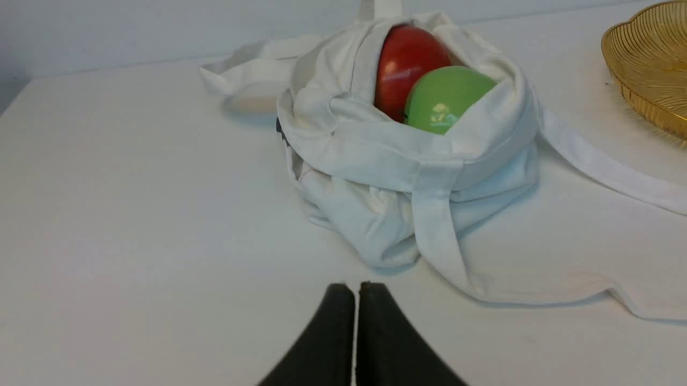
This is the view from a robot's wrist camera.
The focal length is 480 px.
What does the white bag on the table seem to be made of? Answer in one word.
Fabric
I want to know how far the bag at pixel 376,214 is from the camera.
Approx. 283 mm
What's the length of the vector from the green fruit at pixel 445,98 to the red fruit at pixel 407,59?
Approx. 62 mm
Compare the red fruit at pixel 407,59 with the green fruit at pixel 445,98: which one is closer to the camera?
The green fruit
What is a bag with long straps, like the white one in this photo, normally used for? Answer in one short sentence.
It is used for carrying things.
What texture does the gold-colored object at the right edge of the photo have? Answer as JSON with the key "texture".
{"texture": "ribbed"}
